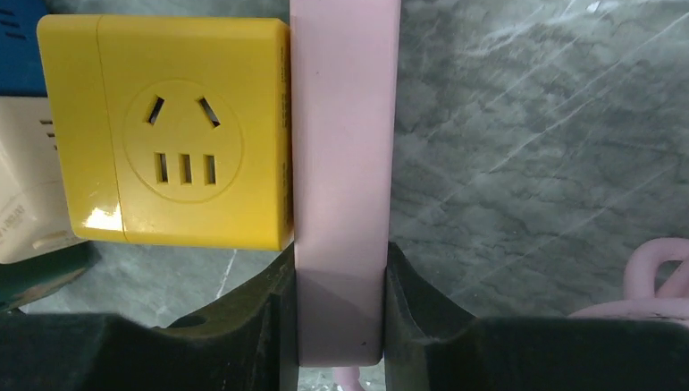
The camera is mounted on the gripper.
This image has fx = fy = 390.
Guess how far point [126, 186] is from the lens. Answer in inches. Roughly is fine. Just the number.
4
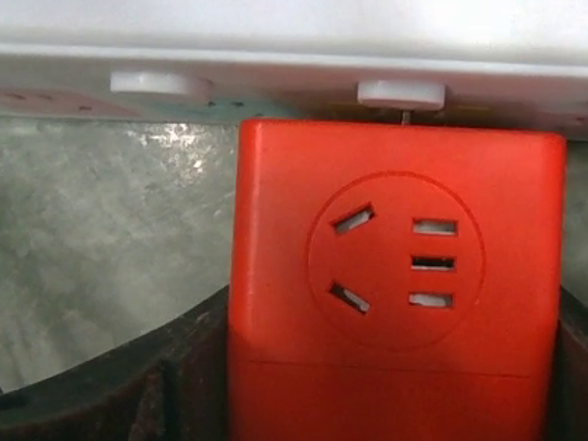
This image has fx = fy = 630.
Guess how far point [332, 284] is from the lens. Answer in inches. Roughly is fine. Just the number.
4
